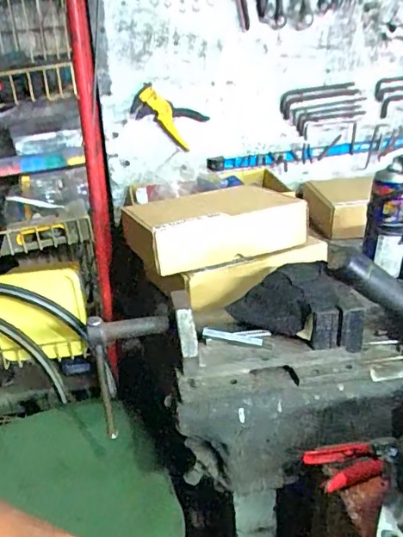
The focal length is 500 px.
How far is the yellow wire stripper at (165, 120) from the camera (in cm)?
112.0
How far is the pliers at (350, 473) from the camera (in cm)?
62.6
